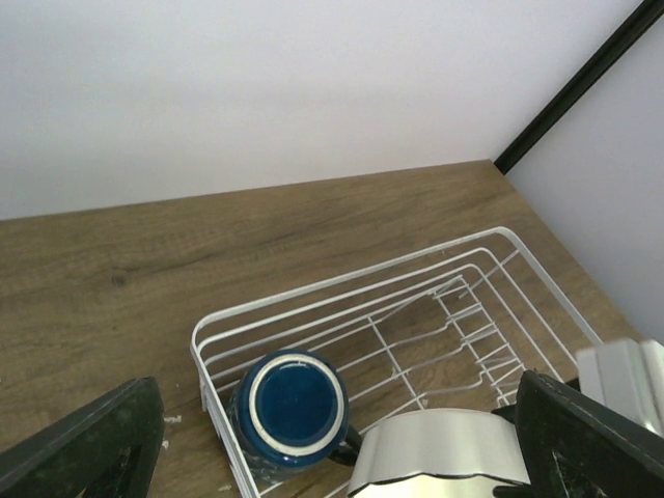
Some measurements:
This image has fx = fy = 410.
How much depth separates the spot at (298, 109) from the spot at (344, 227)? A rough figure will do.
about 10 cm

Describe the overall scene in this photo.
A white wire dish rack sits on a brown wood-grain surface against pale walls, with a dark blue mug upside down inside it. A shiny white object is near the black gripper fingers at the bottom of the view. A dark vertical strip runs along the corner where the walls meet.

The mug located at (291, 408): more than 13 cm from the lens or not?
yes

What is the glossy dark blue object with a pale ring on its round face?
It is a mug turned upside down.

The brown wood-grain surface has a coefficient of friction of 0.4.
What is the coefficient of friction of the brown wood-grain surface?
Its coefficient of friction is 0.4.

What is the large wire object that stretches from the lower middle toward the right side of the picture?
It is a white dish rack.

